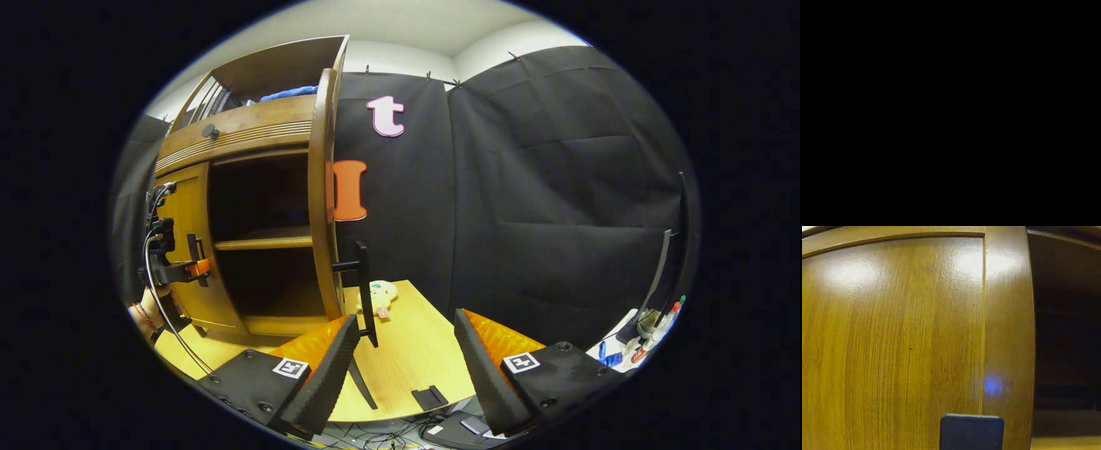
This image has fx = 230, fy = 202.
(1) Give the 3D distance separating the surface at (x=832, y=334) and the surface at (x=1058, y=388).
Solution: around 466 millimetres
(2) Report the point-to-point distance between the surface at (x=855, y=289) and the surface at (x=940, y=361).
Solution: around 89 millimetres
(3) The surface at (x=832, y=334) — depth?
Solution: around 147 millimetres
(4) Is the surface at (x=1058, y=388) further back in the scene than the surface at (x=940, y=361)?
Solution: yes
